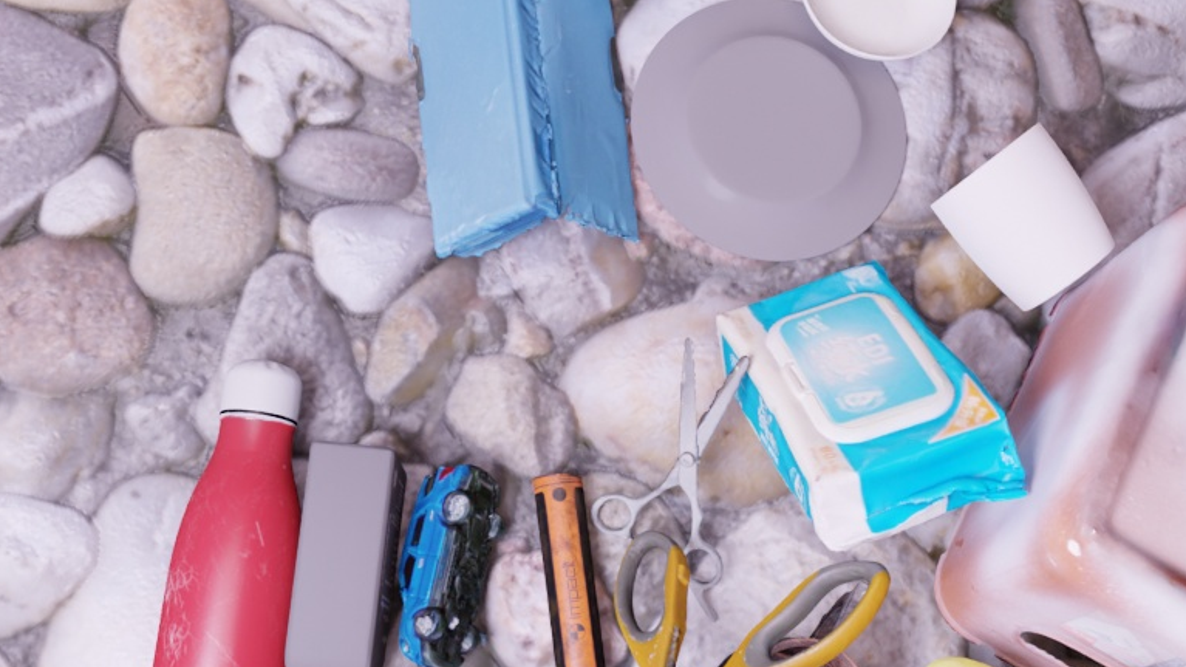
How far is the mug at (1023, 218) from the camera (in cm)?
88.4
